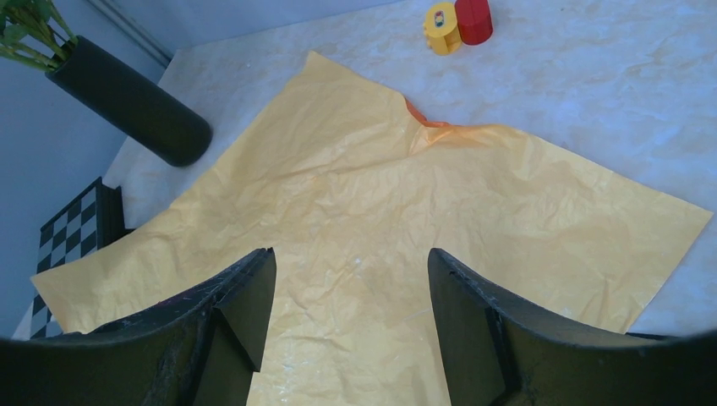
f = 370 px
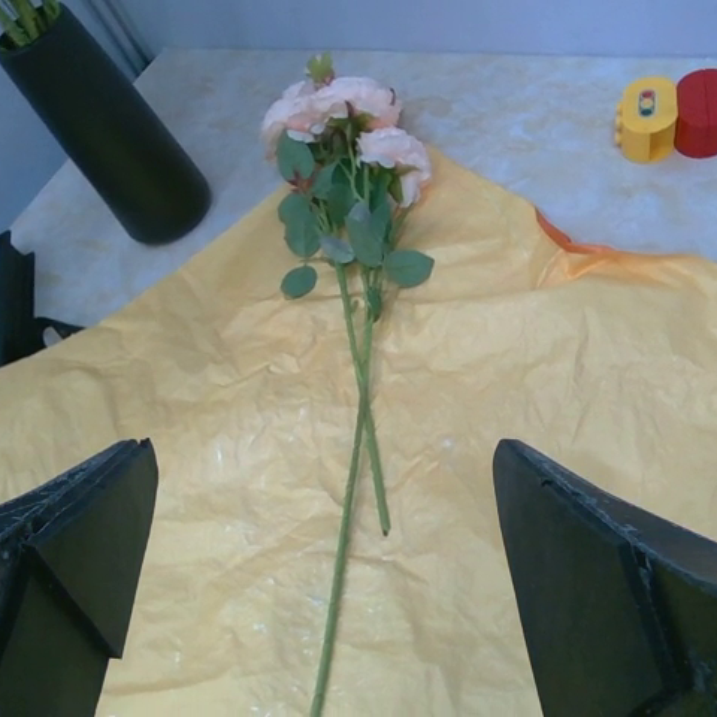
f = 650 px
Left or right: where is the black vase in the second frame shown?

Left

